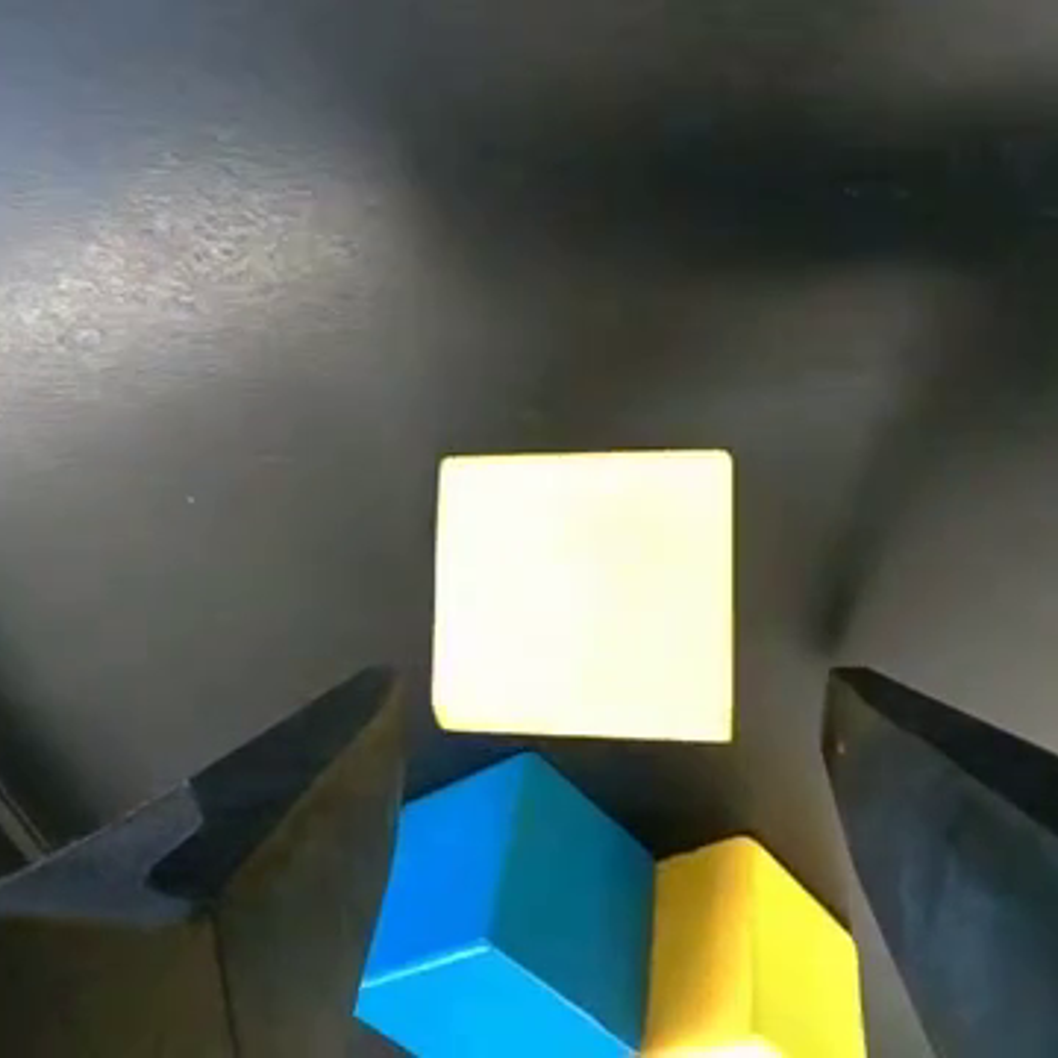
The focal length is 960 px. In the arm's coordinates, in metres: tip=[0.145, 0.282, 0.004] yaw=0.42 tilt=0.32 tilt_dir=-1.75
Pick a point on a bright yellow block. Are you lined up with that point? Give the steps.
Bright yellow block: pixel (753, 988)
Where the gripper would land: (624, 679)
Gap right in the picture ≈ 0.019 m
Gap up in the picture ≈ -0.034 m
Picture right, in the arm's axes = (cos(yaw), sin(yaw)) = (cos(0.42), sin(0.42)) = (0.913, 0.408)
Picture up, in the arm's axes = (-sin(yaw), cos(yaw)) = (-0.408, 0.913)
Move = gap right × picture right + gap up × picture up = 0.019 × (0.913, 0.408) + (-0.034) × (-0.408, 0.913) = (0.031, -0.023) m
New position = tip + move = (0.145, 0.282) + (0.031, -0.023) = (0.176, 0.259) m
Length of the move = √(0.031² + (-0.023)²) = 0.039 m
Lined up (within 0.02 m)? 0.039 ≥ 0.02, so no
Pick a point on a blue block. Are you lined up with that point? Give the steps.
Blue block: pixel (506, 959)
Where the gripper would land: (624, 679)
Gap right in the picture ≈ -0.010 m
Gap up in the picture ≈ -0.022 m
Picture right, in the arm's axes = (cos(yaw), sin(yaw)) = (cos(0.42), sin(0.42)) = (0.913, 0.408)
Picture up, in the arm's axes = (-sin(yaw), cos(yaw)) = (-0.408, 0.913)
Move = gap right × picture right + gap up × picture up = -0.010 × (0.913, 0.408) + (-0.022) × (-0.408, 0.913) = (0.000, -0.024) m
New position = tip + move = (0.145, 0.282) + (0.000, -0.024) = (0.145, 0.258) m
Length of the move = √(0.000² + (-0.024)²) = 0.024 m
Lined up (within 0.02 m)? 0.024 ≥ 0.02, so no
